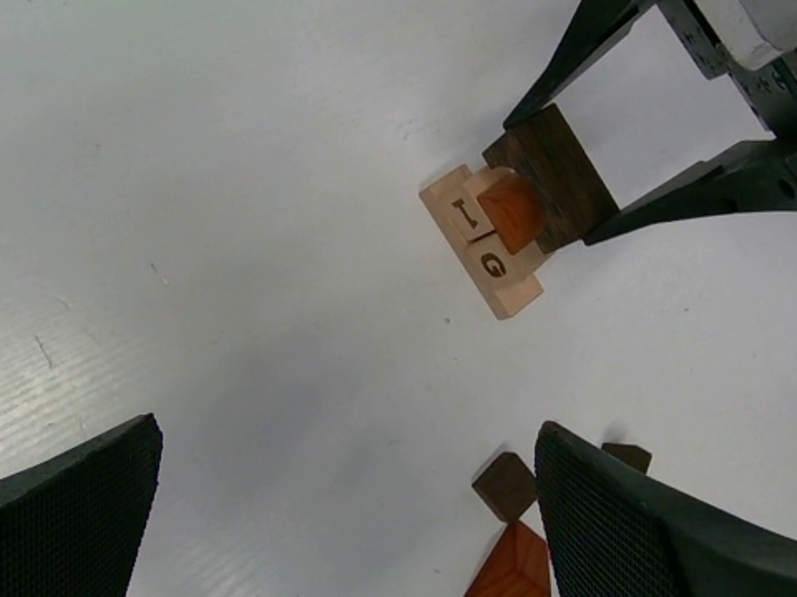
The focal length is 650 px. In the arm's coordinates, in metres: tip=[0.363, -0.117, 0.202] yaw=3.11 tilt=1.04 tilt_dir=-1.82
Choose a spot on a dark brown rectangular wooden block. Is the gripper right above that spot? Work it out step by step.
Dark brown rectangular wooden block: at (540, 148)
Spot straight below the gripper: (233, 428)
Gap right in the picture ~ 0.120 m
Gap up in the picture ~ 0.128 m
Picture right, in the arm's axes = (cos(yaw), sin(yaw)) = (cos(3.11), sin(3.11)) = (-1.000, 0.032)
Picture up, in the arm's axes = (-sin(yaw), cos(yaw)) = (-0.032, -1.000)
Move = gap right * picture right + gap up * picture up = 0.120 * (-1.000, 0.032) + 0.128 * (-0.032, -1.000) = (-0.124, -0.124) m
New position = tip + move = (0.363, -0.117) + (-0.124, -0.124) = (0.239, -0.241) m
Length of the move = sqrt((-0.124)**2 + (-0.124)**2) = 0.175 m
Lined up (within 0.02 m)? 0.175 >= 0.02, so no
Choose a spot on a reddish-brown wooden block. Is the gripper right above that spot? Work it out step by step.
Reddish-brown wooden block: at (510, 584)
Spot straight below the gripper: (233, 428)
Gap right in the picture ~ 0.150 m
Gap up in the picture ~ -0.084 m
Picture right, in the arm's axes = (cos(yaw), sin(yaw)) = (cos(3.11), sin(3.11)) = (-1.000, 0.032)
Picture up, in the arm's axes = (-sin(yaw), cos(yaw)) = (-0.032, -1.000)
Move = gap right * picture right + gap up * picture up = 0.150 * (-1.000, 0.032) + (-0.084) * (-0.032, -1.000) = (-0.147, 0.089) m
New position = tip + move = (0.363, -0.117) + (-0.147, 0.089) = (0.216, -0.028) m
Length of the move = sqrt((-0.147)**2 + 0.089**2) = 0.172 m
Lined up (within 0.02 m)? 0.172 >= 0.02, so no
